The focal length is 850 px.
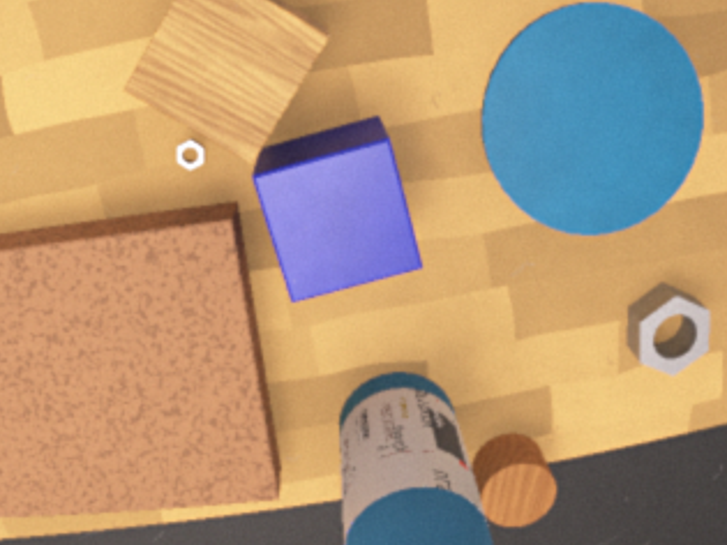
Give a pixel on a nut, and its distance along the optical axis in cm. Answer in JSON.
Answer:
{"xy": [197, 146], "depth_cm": 31.4}

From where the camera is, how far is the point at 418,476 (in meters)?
0.282

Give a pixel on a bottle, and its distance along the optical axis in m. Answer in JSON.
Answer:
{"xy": [411, 506], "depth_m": 0.266}

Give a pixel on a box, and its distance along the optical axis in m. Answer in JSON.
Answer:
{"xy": [88, 366], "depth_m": 0.318}

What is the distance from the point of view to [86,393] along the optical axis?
0.323 metres

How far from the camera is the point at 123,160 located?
0.319 metres

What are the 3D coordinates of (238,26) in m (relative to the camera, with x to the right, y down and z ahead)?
(-0.039, -0.078, 0.257)

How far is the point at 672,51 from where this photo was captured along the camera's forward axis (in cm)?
31.2

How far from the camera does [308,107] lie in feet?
1.037

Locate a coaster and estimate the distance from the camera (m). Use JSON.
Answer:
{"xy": [591, 118], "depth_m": 0.320}

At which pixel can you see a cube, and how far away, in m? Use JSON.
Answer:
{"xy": [335, 208], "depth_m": 0.282}

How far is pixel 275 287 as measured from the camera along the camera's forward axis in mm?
340

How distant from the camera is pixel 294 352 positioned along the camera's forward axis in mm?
351

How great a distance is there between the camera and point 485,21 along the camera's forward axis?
0.309m
